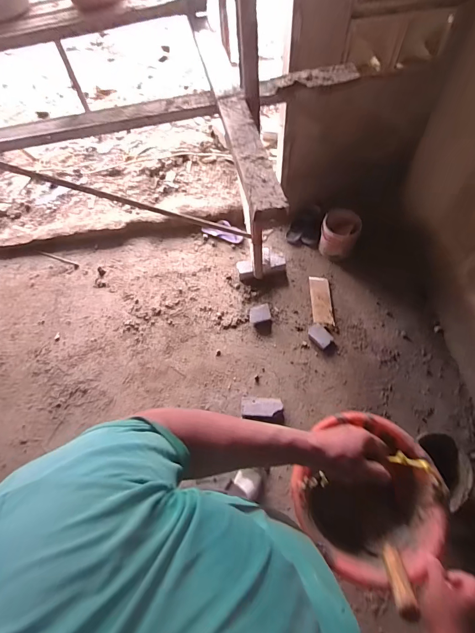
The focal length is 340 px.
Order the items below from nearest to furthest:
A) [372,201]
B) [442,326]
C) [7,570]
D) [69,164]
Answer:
[7,570] < [442,326] < [372,201] < [69,164]

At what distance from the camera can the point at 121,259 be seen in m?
1.904

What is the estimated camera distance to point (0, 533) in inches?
7.23

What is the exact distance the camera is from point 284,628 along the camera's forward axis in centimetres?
22.8

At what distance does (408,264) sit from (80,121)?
1607mm

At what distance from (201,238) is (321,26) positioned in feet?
3.453

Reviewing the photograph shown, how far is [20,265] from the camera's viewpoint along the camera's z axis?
194.1cm

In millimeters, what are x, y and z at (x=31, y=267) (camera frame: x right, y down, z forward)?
(-1171, -281, 1931)

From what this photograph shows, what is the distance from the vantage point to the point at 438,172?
1465 millimetres

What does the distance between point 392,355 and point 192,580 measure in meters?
1.516

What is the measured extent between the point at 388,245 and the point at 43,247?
77.58 inches

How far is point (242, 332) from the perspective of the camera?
164.5 cm

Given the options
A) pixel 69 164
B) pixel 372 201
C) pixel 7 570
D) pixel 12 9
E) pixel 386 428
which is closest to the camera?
pixel 7 570

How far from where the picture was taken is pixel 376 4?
3.793ft

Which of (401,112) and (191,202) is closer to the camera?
(401,112)

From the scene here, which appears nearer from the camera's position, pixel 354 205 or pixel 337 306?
pixel 337 306

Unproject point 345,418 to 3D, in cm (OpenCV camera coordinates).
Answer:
(23.1, 21.8, 72.8)

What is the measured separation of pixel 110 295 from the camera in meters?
1.804

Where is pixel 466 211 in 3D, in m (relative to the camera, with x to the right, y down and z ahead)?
(0.909, -0.415, 1.348)

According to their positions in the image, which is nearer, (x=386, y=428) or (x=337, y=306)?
(x=386, y=428)

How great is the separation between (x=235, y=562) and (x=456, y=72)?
175.2cm

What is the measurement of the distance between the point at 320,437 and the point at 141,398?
1.214 m

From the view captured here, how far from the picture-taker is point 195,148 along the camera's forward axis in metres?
2.207
